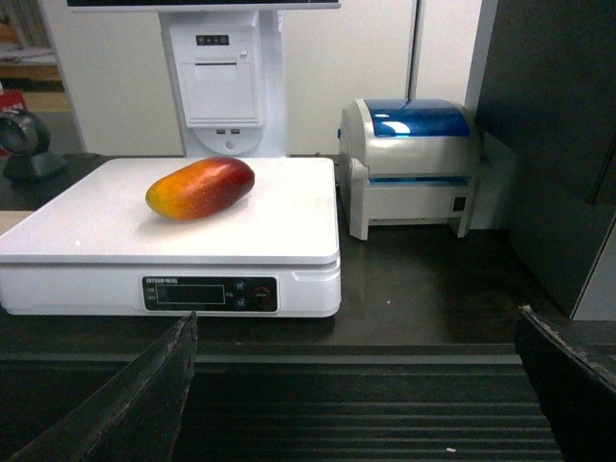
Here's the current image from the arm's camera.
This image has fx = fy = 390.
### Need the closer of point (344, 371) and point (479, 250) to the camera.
That would be point (344, 371).

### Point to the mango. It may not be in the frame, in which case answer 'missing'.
(200, 187)

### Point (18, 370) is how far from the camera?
Roughly 39.9 centimeters from the viewpoint.

